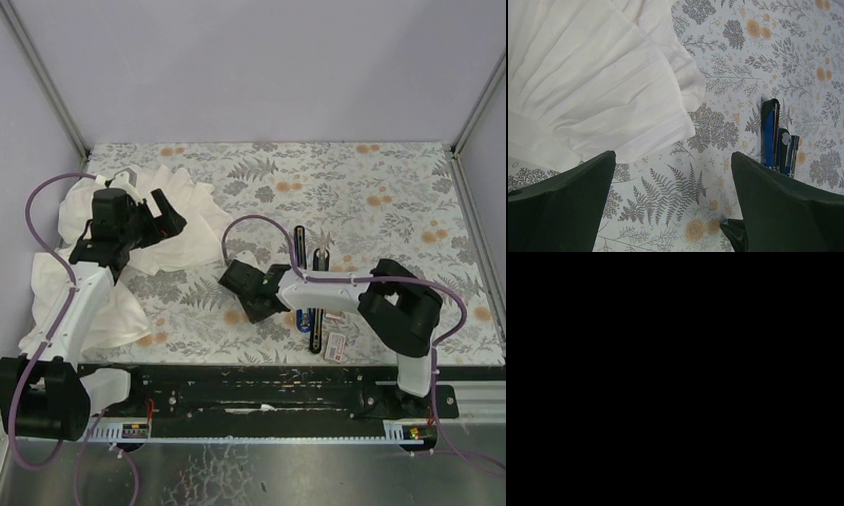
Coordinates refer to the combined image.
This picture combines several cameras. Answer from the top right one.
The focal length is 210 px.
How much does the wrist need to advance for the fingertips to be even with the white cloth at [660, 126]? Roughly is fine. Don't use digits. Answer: Twelve centimetres
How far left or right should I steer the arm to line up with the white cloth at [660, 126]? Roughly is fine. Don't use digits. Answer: Left: two centimetres
